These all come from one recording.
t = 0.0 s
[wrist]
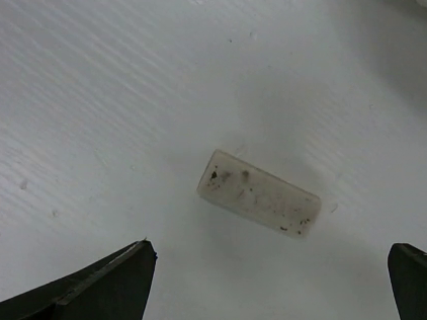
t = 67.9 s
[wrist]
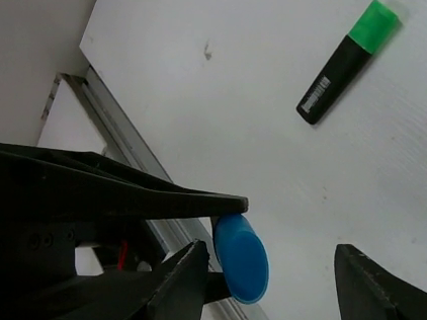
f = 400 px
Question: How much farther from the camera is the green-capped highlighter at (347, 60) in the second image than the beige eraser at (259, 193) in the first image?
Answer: 129 millimeters

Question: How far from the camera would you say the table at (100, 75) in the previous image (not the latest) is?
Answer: 162 millimeters

